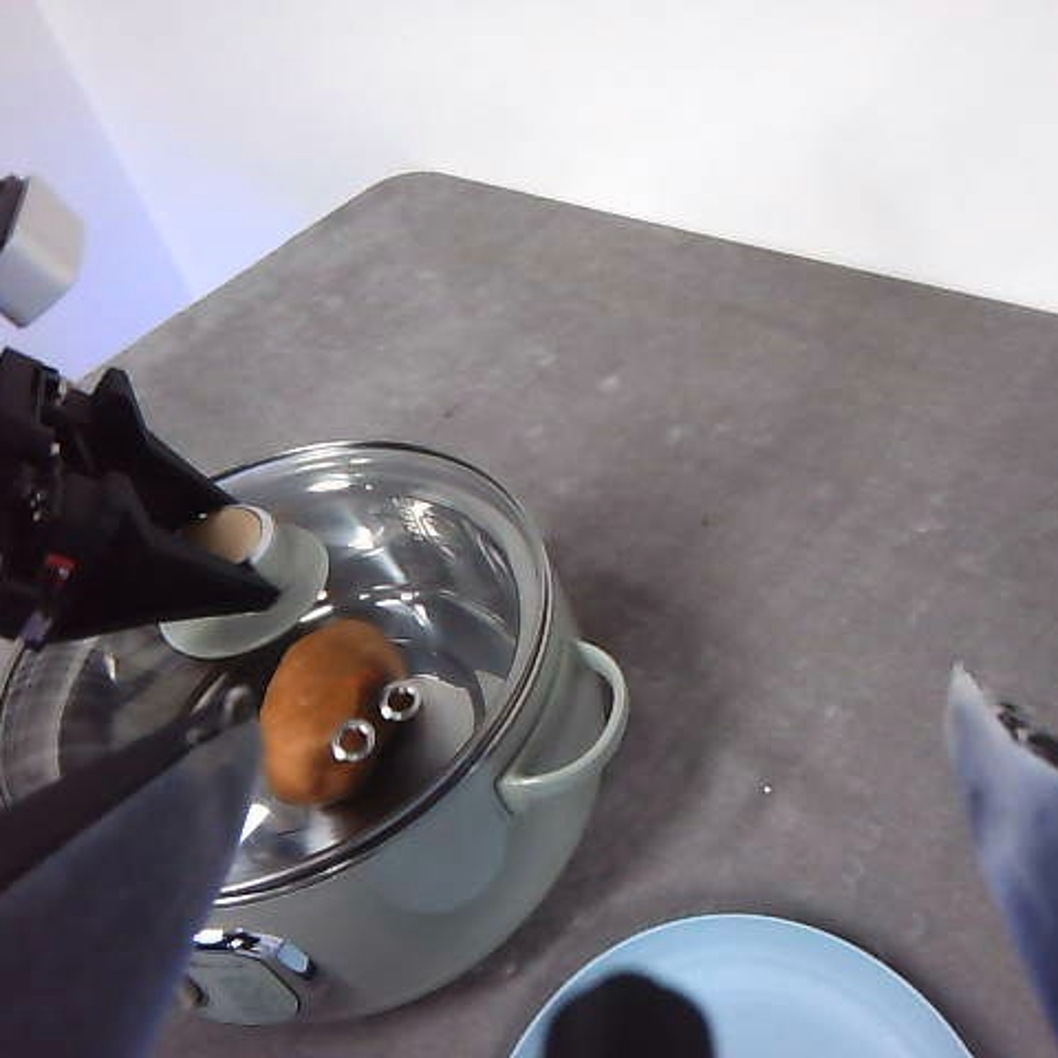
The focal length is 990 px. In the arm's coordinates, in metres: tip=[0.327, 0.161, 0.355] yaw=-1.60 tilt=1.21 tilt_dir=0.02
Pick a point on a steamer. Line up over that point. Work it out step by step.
Steamer: pixel (444, 838)
Spot straight below the gripper: below the image
Offset right in the image ≈ -0.086 m
Offset up in the image ≈ 0.115 m
Image right, in the arm's axes = (cos(yaw), sin(yaw)) = (cos(-1.60), sin(-1.60)) = (-0.029, -1.000)
Image up, in the arm's axes = (-sin(yaw), cos(yaw)) = (1.000, -0.029)
Move = offset right × image right + offset up × image up = -0.086 × (-0.029, -1.000) + 0.115 × (1.000, -0.029) = (0.117, 0.083) m
Target = tip + move = (0.327, 0.161) + (0.117, 0.083) = (0.444, 0.244) m
Distance to move = √(0.117² + 0.083²) = 0.143 m
Lined up to begin with (within 0.02 m)? 0.143 ≥ 0.02, so no
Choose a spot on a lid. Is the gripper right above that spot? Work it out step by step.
Lid: pixel (422, 598)
Spot straight below the gripper: below the image
Offset right in the image ≈ -0.130 m
Offset up in the image ≈ 0.279 m
Image right, in the arm's axes = (cos(yaw), sin(yaw)) = (cos(-1.60), sin(-1.60)) = (-0.029, -1.000)
Image up, in the arm's axes = (-sin(yaw), cos(yaw)) = (1.000, -0.029)
Move = offset right × image right + offset up × image up = -0.130 × (-0.029, -1.000) + 0.279 × (1.000, -0.029) = (0.283, 0.122) m
Target = tip + move = (0.327, 0.161) + (0.283, 0.122) = (0.610, 0.283) m
Distance to move = √(0.283² + 0.122²) = 0.308 m
Lined up (within 0.02 m)? 0.308 ≥ 0.02, so no
